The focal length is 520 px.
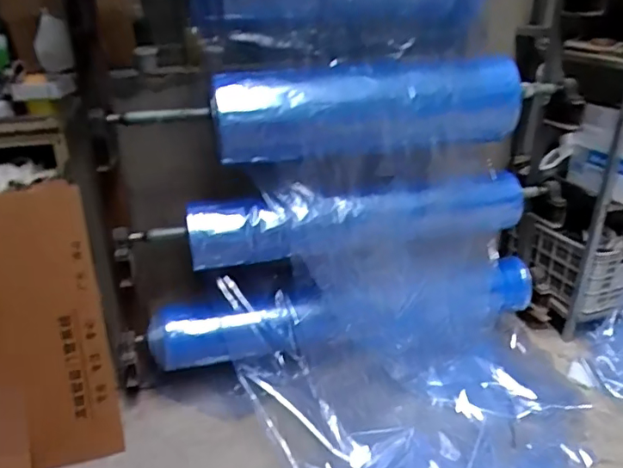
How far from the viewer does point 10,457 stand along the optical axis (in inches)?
62.58

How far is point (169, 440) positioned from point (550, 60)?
6.636 ft

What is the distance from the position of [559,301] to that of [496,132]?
0.899 metres

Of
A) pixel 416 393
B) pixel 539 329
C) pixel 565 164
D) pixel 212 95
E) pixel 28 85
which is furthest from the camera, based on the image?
pixel 539 329

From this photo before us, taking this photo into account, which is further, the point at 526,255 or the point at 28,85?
the point at 526,255

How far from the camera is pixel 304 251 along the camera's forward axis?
181.8cm

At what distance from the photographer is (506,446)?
171.9 centimetres

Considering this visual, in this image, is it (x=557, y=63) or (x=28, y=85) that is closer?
(x=28, y=85)

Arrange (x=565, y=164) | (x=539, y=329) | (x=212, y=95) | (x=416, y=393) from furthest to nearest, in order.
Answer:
1. (x=539, y=329)
2. (x=565, y=164)
3. (x=416, y=393)
4. (x=212, y=95)

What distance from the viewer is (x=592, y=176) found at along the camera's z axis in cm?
210.0

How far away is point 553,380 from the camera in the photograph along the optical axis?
2.128 metres

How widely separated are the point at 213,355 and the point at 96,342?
440mm

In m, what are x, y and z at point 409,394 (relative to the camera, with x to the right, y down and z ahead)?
(0.356, 0.585, 1.896)

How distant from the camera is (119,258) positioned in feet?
5.337

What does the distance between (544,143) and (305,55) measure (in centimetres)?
120.4

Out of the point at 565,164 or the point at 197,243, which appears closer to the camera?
the point at 197,243

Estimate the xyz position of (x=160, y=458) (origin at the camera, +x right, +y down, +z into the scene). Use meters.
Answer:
(-0.475, 0.705, 1.635)

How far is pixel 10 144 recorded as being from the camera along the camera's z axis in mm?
1567

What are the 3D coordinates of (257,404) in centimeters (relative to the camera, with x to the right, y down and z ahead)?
(-17.6, 55.8, 169.8)

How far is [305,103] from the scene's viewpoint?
1605mm

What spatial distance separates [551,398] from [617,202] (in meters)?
0.794

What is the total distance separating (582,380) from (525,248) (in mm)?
659

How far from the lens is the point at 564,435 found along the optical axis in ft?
5.721
